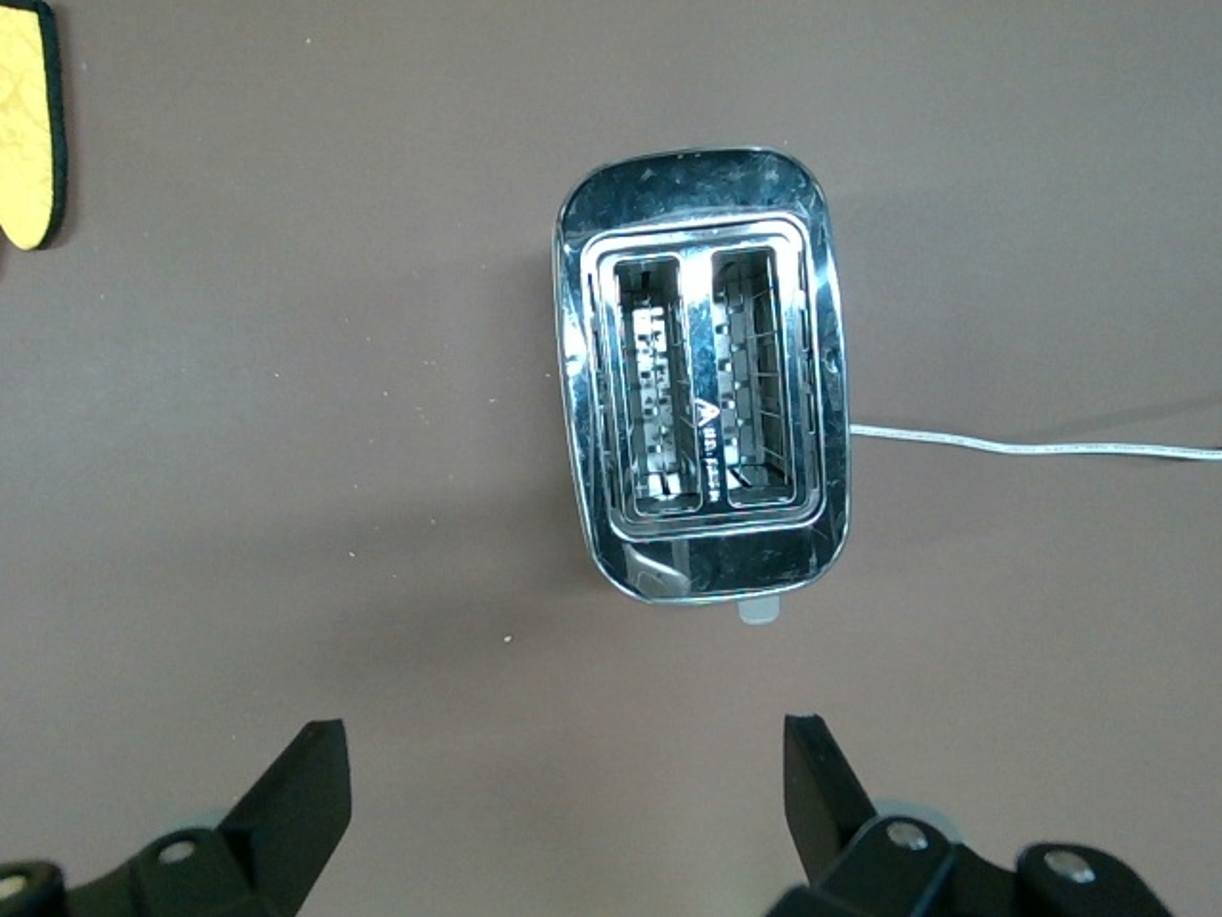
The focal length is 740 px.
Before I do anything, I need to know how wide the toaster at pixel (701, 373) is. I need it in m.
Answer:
0.154 metres
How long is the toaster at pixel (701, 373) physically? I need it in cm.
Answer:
24.4 centimetres
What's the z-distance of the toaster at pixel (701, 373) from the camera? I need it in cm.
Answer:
40.2 centimetres
